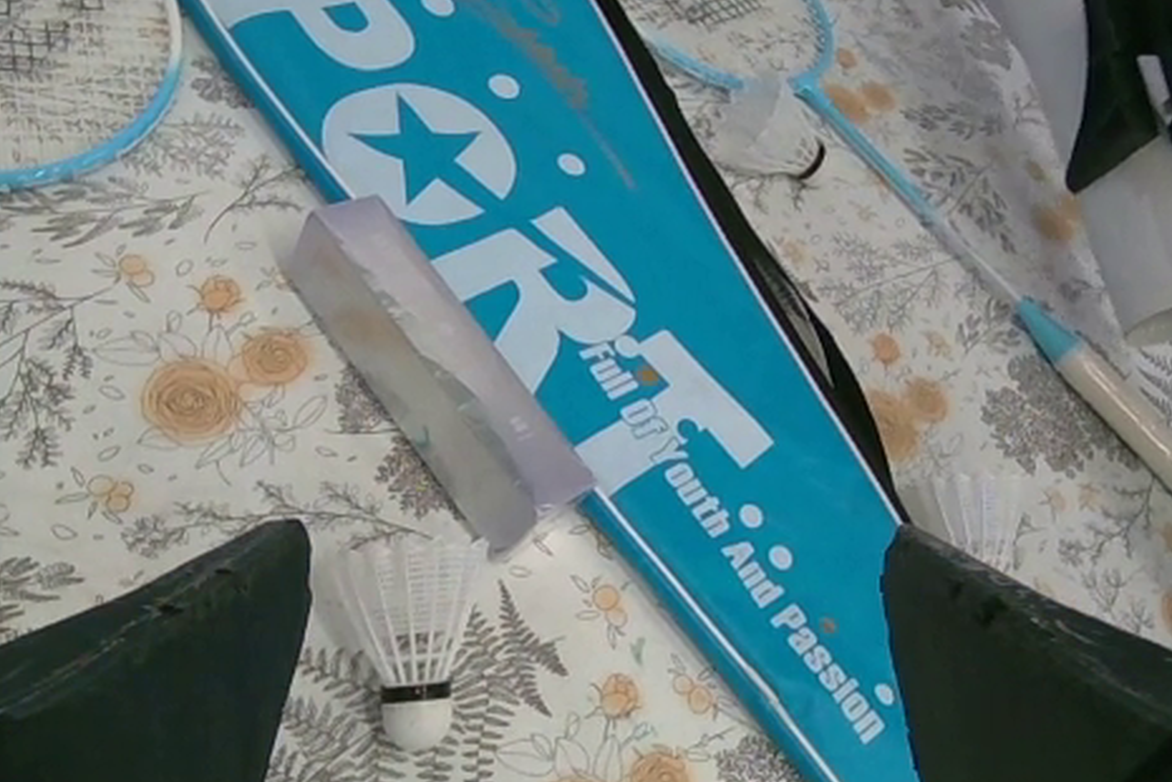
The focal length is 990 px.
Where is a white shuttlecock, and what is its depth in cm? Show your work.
Position in the image: (969, 510)
Edge pixels: (905, 507), (1017, 526)
Size in pixels = sqrt((1017 - 905)^2 + (526 - 507)^2) = 114 px
Physical size ≈ 5.7 cm
Distance = focal length * physical size / size in pixels = 990 * 5.7 / 114 = 49.5 cm
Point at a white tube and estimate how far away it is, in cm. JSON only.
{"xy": [1170, 291], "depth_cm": 58.9}
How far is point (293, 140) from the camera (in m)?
0.48
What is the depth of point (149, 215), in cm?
44.8
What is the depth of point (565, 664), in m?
0.42
